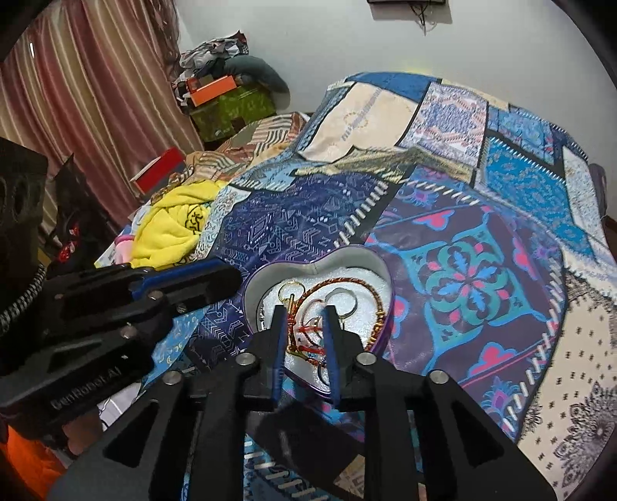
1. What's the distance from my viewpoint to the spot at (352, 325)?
13.7 cm
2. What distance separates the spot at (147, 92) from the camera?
114.4 cm
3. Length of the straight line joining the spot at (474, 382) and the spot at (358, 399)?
11.9 cm
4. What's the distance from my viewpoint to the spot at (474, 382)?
11.2 cm
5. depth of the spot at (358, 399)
6.3 cm
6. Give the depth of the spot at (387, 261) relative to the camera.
18.3 cm
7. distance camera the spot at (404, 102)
44.4 cm
